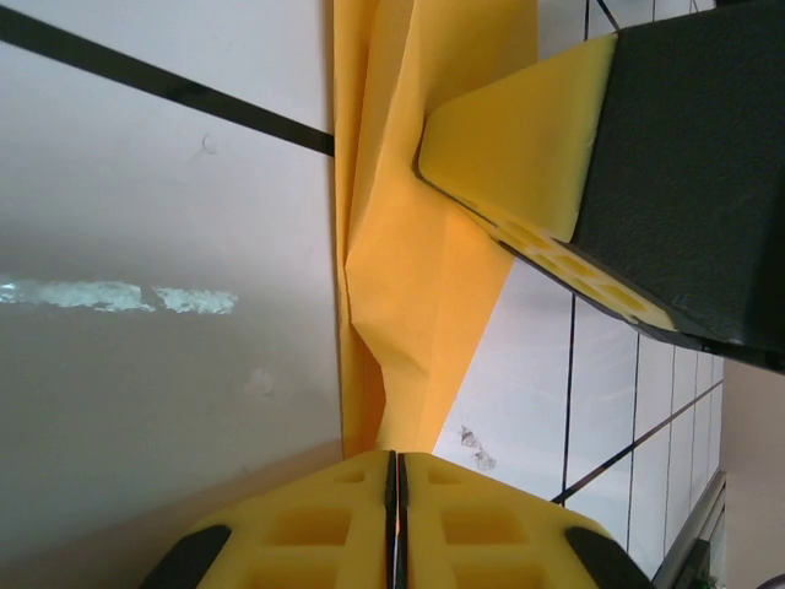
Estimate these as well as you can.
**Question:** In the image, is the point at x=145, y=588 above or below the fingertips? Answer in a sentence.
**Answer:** In the image, the point at x=145, y=588 is below the fingertips.

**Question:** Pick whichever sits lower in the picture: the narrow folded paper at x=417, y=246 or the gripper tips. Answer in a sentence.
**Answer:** In the picture, the gripper tips appear lower than the narrow folded paper at x=417, y=246.

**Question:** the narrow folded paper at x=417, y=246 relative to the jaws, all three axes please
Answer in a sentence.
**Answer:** The hand-frame displacement from the fingertips to the narrow folded paper at x=417, y=246 is 5 mm right, 34 mm up and 35 mm forward.

